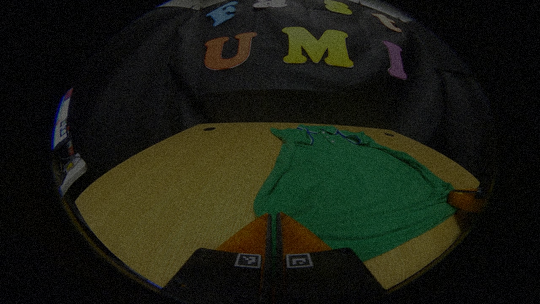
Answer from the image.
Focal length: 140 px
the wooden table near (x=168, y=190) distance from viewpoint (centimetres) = 17.0
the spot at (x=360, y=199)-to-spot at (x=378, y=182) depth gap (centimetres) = 2.6
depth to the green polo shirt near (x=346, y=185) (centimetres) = 18.2
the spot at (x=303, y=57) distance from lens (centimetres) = 46.3
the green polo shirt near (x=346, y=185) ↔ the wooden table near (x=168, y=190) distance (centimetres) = 28.6
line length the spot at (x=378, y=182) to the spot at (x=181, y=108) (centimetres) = 86.2
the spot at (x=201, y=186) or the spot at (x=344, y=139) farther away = spot at (x=344, y=139)
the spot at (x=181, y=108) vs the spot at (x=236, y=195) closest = spot at (x=236, y=195)
